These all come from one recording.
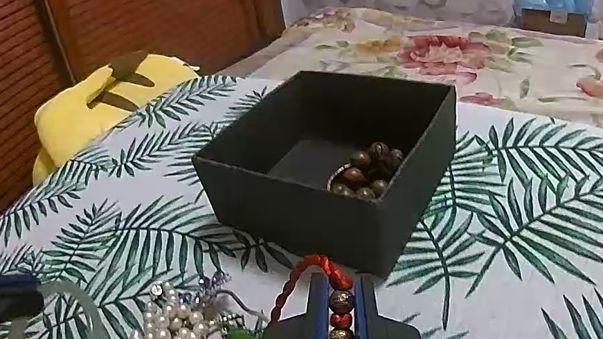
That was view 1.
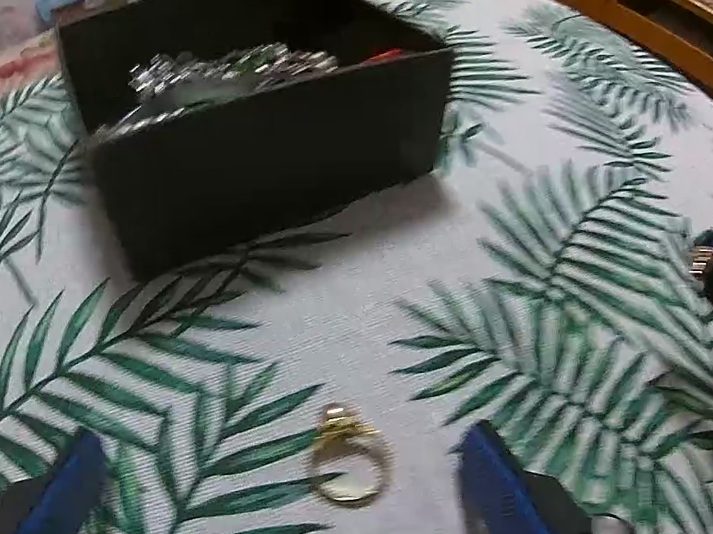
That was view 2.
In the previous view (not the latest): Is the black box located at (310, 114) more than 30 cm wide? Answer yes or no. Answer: no
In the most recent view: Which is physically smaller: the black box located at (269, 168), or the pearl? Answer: the pearl
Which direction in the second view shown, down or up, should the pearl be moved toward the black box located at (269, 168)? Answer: up
